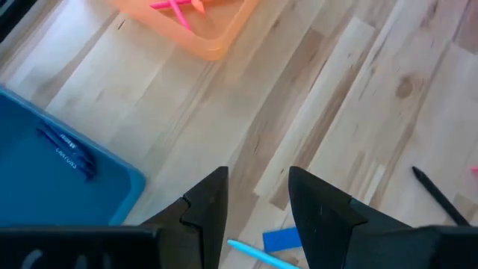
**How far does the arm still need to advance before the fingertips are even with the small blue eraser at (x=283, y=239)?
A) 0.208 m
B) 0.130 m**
B)

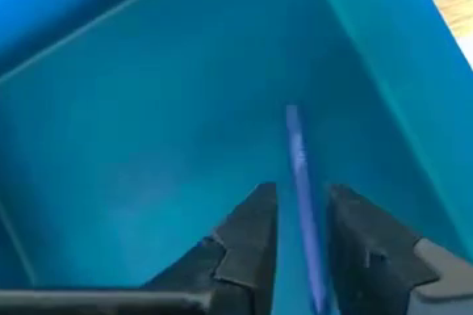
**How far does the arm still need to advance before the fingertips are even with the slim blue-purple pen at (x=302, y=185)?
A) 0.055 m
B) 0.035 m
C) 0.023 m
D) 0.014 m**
A)

